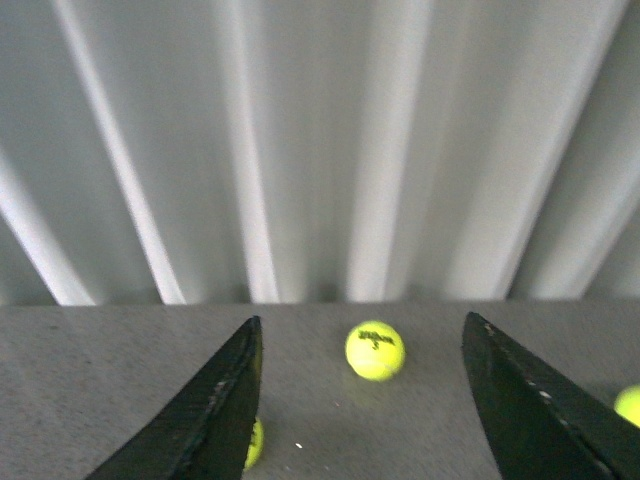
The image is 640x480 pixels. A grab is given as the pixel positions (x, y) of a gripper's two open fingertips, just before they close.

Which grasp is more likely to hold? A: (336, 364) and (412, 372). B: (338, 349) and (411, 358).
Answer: B

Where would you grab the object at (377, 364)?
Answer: [[338, 345], [410, 363]]

